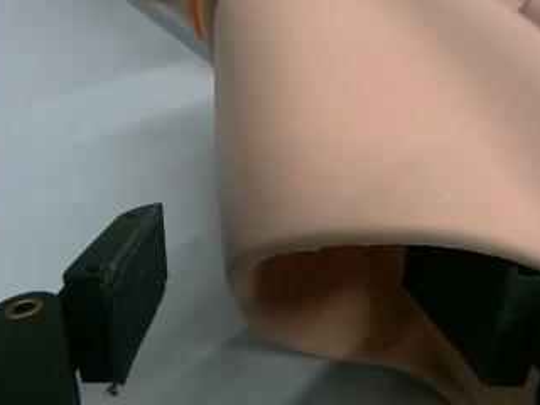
The real-world distance between the spot at pixel (475, 331) and the spot at pixel (196, 302) is approximately 9 centimetres.
Looking at the spot at pixel (171, 19) and the spot at pixel (475, 331), what sits nearer the lens is the spot at pixel (475, 331).
From the look of it, the spot at pixel (513, 302) is 7 centimetres from the camera.
The spot at pixel (171, 19) and the spot at pixel (284, 385) are 26 centimetres apart.
The depth of the spot at pixel (284, 385) is 12 centimetres.
As for the spot at pixel (415, 324) and the spot at pixel (394, 75), the farther away is the spot at pixel (415, 324).
From the viewpoint of this photo, the spot at pixel (196, 302) is 14 centimetres away.
The estimated distance from the spot at pixel (513, 302) to the spot at pixel (415, 324) is 6 centimetres.
